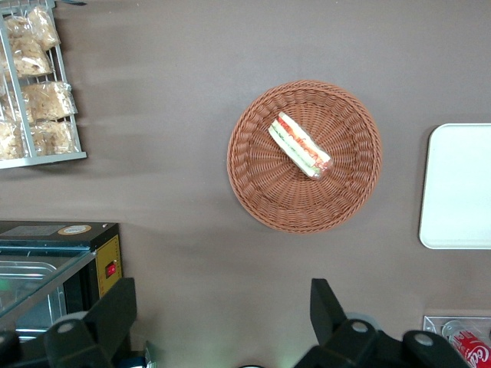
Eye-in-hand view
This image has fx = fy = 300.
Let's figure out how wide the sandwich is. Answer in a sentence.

The true width of the sandwich is 5.1 centimeters.

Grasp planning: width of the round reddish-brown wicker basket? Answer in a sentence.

The estimated width of the round reddish-brown wicker basket is 29.1 centimeters.

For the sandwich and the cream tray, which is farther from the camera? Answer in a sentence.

In this photo, of the sandwich and the cream tray, the more distant one is the cream tray.

